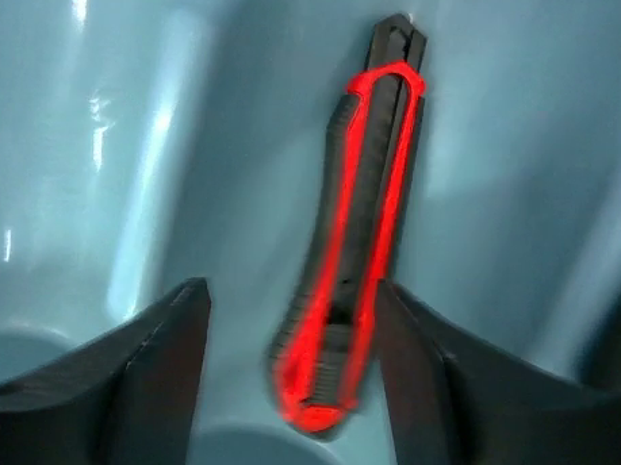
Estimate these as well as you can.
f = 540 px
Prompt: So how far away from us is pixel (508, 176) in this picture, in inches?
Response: Depth: 7.3 inches.

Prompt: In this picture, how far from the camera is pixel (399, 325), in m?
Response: Maybe 0.111 meters.

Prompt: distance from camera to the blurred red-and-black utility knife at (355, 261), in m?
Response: It's 0.189 meters away.

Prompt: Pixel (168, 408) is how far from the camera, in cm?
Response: It's roughly 10.2 centimeters from the lens.

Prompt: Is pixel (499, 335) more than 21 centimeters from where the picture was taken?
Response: No

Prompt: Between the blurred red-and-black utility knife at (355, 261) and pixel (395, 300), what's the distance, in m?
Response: It's about 0.067 meters.

